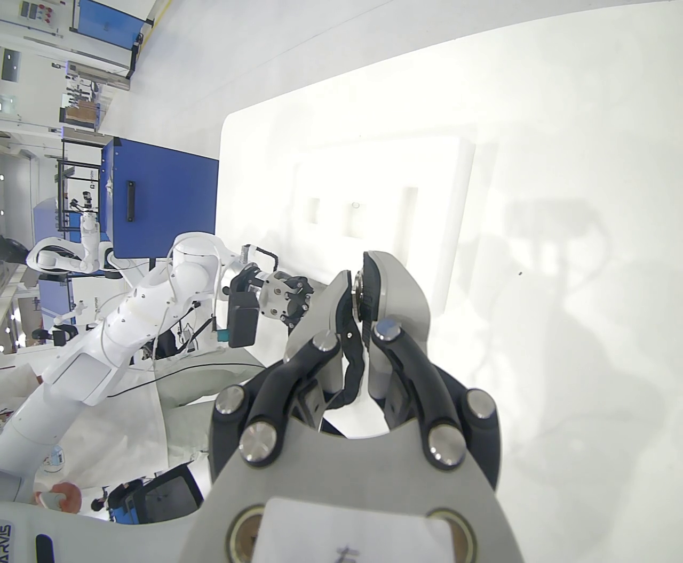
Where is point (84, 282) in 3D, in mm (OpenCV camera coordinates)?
(-4370, 146, 3933)

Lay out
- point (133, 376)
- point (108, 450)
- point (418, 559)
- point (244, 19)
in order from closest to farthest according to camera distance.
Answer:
point (418, 559), point (108, 450), point (133, 376), point (244, 19)

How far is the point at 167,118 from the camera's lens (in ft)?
9.11

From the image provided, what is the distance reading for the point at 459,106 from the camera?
0.29 meters

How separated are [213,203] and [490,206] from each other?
108.6 cm

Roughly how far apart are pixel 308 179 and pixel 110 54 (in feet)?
19.16

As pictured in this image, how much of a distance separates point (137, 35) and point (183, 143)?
3114 mm

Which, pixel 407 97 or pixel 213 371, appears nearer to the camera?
pixel 407 97

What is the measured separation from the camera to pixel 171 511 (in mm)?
1206

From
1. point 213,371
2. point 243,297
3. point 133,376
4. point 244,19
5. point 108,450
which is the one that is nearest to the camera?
point 243,297

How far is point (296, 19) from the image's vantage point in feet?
4.63

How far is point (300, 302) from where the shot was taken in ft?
1.29

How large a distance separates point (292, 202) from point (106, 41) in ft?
19.40

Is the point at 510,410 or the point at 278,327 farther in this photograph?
the point at 278,327

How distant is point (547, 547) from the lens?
242 mm

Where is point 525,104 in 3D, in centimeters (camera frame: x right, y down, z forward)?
(17.3, -16.6, 24.5)

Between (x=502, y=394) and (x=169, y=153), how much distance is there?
3.899 feet

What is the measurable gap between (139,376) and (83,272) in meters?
1.67

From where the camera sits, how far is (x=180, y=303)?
0.42m

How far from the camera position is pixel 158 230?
0.94 m

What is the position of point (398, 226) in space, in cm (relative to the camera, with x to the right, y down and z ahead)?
(6.2, -5.6, 31.4)

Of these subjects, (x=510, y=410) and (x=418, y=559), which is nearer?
(x=418, y=559)

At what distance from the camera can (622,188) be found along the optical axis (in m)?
0.20
